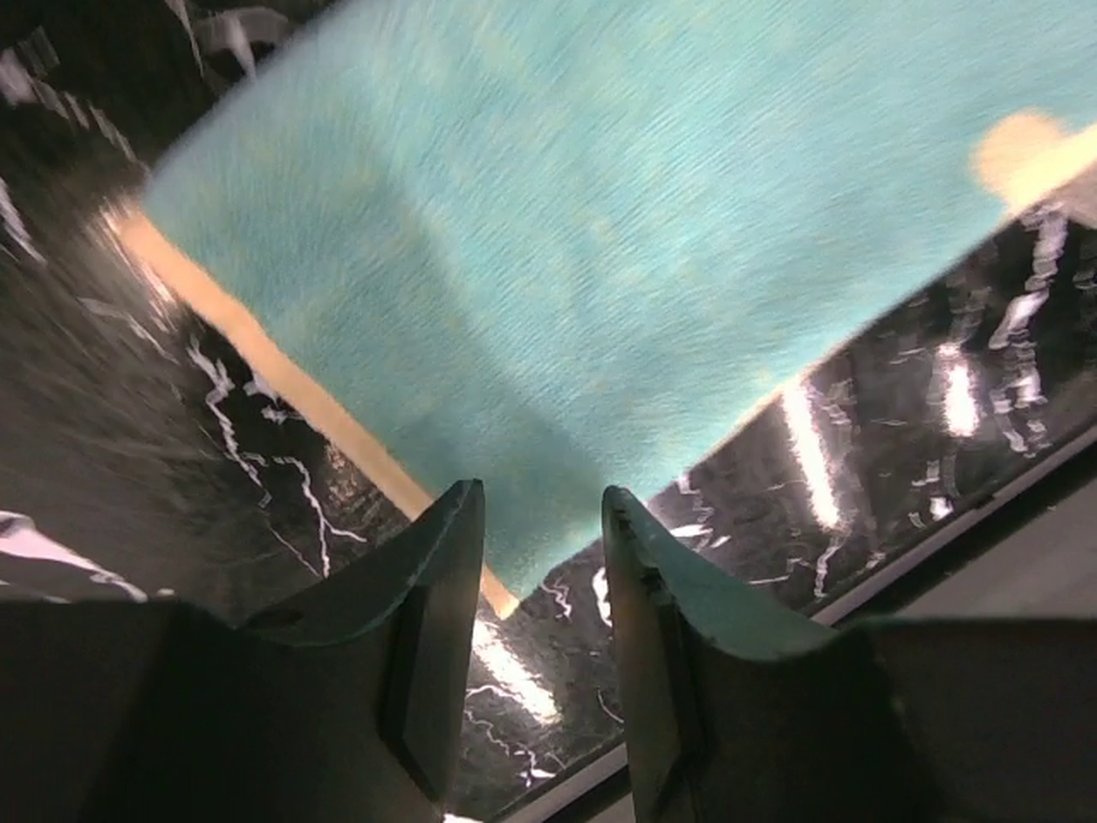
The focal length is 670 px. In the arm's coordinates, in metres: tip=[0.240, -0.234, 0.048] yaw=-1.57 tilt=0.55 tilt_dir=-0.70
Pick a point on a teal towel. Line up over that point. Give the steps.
Teal towel: at (551, 232)
Spot straight below the gripper: (519, 470)
Error right in the picture ≈ 0.009 m
Error up in the picture ≈ 0.055 m
Picture right, in the arm's axes = (cos(yaw), sin(yaw)) = (cos(-1.57), sin(-1.57)) = (0.001, -1.000)
Picture up, in the arm's axes = (-sin(yaw), cos(yaw)) = (1.000, 0.001)
Move = error right × picture right + error up × picture up = 0.009 × (0.001, -1.000) + 0.055 × (1.000, 0.001) = (0.055, -0.009) m
Goal = tip + move = (0.240, -0.234) + (0.055, -0.009) = (0.295, -0.243) m
Distance to move = √(0.055² + (-0.009)²) = 0.056 m
Lined up before moving (within 0.02 m)? 0.056 ≥ 0.02, so no
